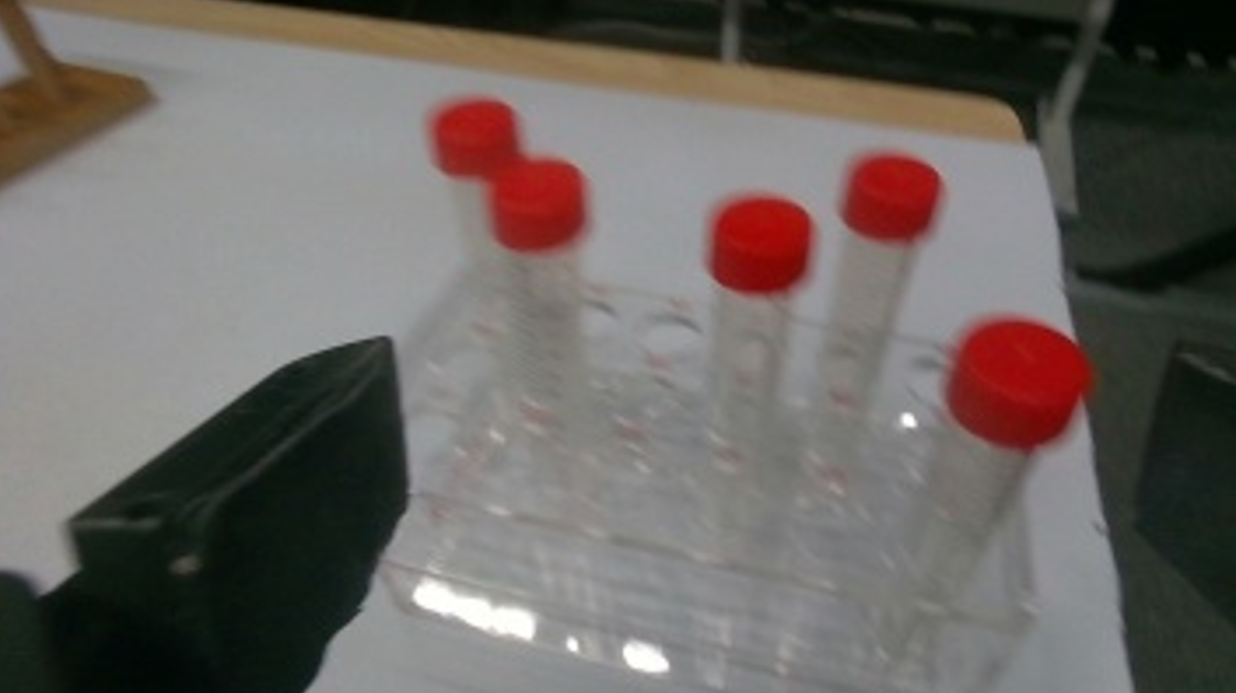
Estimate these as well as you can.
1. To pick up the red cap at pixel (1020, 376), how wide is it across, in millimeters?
18
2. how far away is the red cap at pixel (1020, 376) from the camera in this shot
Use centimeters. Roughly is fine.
12
